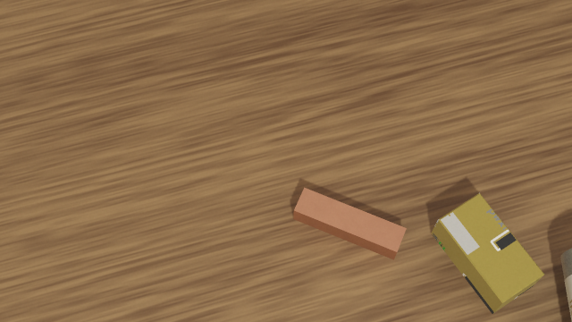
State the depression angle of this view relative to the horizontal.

66°

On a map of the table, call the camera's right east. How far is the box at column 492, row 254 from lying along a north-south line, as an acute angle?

35°

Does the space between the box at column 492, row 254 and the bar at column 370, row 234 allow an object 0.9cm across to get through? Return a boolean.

True

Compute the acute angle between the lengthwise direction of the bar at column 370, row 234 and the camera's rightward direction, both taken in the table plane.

23°

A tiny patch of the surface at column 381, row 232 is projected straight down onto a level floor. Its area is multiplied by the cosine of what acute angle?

0°

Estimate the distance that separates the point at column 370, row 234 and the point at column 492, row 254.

7.3cm

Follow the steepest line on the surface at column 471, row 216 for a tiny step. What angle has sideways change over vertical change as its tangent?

90°

